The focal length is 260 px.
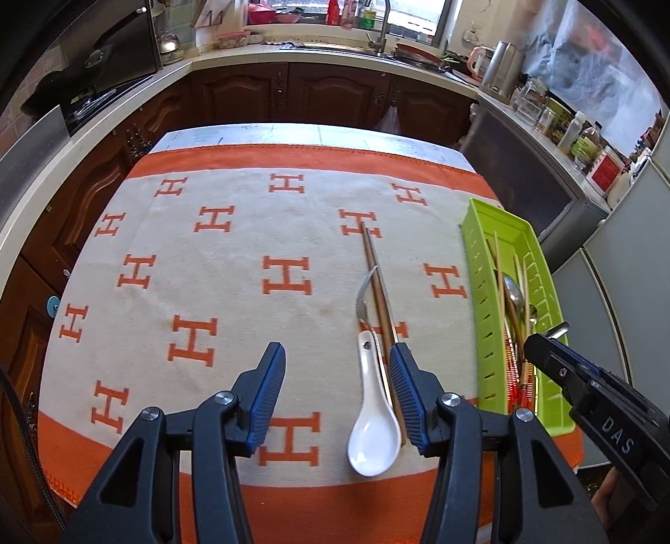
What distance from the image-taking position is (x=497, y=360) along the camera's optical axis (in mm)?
188

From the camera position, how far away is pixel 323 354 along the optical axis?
0.211 meters

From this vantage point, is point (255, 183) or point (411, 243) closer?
point (411, 243)

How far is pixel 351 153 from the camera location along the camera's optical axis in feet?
1.319

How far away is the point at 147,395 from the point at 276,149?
0.382 m

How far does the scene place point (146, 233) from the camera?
0.257 m

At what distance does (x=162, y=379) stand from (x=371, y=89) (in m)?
0.998

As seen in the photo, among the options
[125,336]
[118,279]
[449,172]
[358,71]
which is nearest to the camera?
[125,336]

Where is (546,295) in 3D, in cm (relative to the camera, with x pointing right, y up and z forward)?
(26.9, -2.6, 24.8)

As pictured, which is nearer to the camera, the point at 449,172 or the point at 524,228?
the point at 524,228

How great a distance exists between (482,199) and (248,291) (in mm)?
407

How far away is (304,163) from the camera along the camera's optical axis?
365 mm

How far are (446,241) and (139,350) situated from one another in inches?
14.39

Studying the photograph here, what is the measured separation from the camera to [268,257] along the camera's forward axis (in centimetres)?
25.9

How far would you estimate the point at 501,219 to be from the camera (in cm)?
31.7

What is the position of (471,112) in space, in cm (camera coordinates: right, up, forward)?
(54.5, 65.2, 79.7)

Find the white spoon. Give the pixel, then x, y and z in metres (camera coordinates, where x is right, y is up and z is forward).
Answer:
(374, 433), at (0.030, -0.122, 0.168)

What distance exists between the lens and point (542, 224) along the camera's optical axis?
0.551 metres
